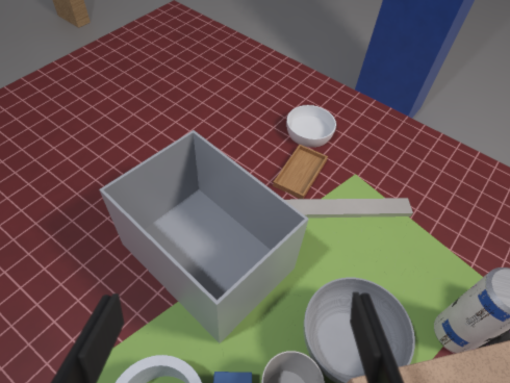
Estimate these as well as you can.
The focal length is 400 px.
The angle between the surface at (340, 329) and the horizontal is 0 degrees.
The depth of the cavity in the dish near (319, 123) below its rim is 0.020 m.
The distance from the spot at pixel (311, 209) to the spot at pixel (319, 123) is 0.197 m.
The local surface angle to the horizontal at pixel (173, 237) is 0 degrees.
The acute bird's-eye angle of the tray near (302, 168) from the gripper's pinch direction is 61 degrees.
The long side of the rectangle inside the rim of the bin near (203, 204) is 0.187 m.
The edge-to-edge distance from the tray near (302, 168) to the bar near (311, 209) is 0.006 m.
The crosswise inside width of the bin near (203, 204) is 0.134 m.
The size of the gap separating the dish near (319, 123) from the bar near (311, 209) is 0.114 m.
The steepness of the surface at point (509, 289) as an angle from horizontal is 0 degrees.
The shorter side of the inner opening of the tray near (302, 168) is 0.047 m.
